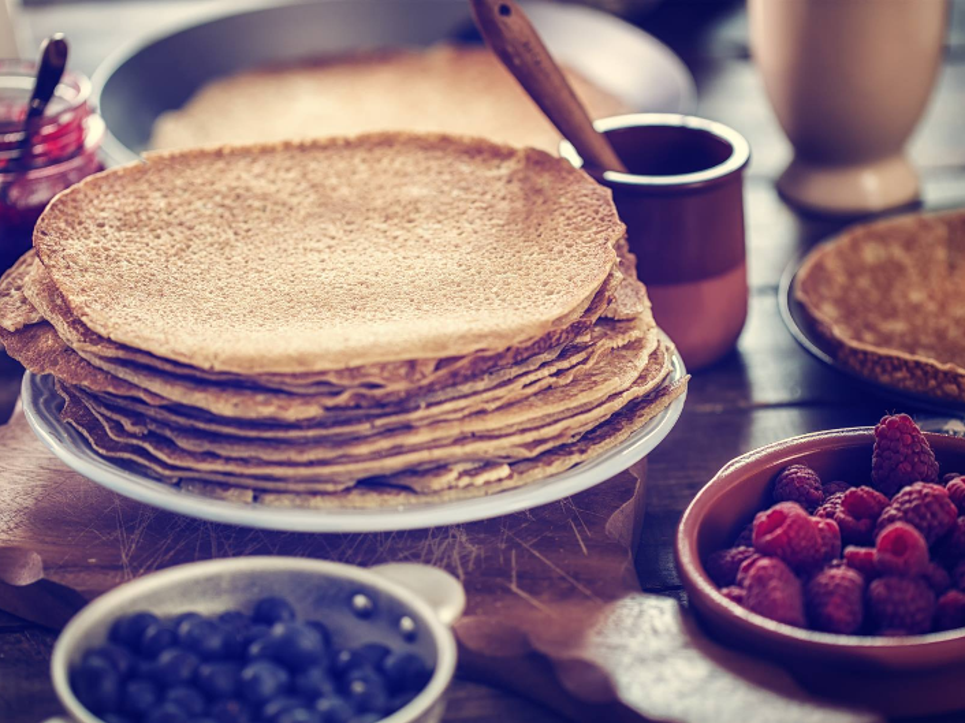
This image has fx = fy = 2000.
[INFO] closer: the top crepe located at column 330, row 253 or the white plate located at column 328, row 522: white plate
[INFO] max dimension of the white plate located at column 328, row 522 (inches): 8
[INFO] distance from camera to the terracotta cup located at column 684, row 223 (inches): 29
